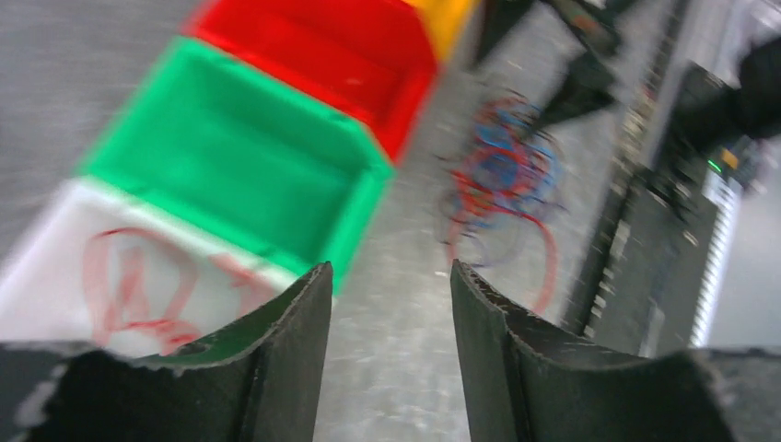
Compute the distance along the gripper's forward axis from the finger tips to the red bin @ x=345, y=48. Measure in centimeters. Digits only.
30.6

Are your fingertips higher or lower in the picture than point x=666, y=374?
higher

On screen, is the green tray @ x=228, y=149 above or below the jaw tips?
above

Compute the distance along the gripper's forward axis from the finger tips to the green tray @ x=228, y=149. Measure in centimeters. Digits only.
18.9

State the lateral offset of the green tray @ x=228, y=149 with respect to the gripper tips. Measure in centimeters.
left 14.3

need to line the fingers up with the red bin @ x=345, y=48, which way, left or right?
left

